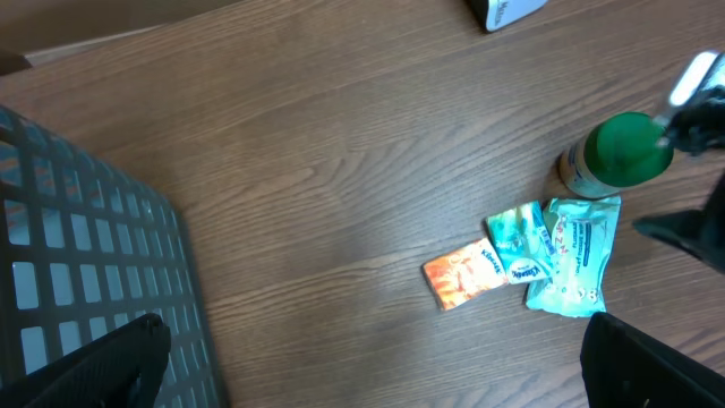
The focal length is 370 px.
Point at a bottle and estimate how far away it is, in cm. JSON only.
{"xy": [617, 158], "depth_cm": 32.6}
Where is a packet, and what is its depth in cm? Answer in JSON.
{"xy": [568, 295], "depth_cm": 36.7}
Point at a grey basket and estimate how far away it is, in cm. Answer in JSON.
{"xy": [96, 262], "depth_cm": 25.4}
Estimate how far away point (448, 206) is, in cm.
41.9
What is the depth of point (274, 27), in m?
0.479
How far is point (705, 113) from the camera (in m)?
0.214
